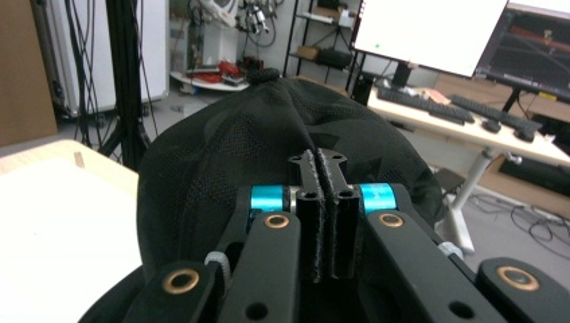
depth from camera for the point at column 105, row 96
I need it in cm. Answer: around 185 cm
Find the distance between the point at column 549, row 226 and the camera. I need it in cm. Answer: around 189 cm
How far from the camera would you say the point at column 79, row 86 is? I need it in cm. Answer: around 105 cm
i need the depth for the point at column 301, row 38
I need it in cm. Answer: around 314 cm
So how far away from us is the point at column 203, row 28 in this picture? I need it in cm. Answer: around 280 cm
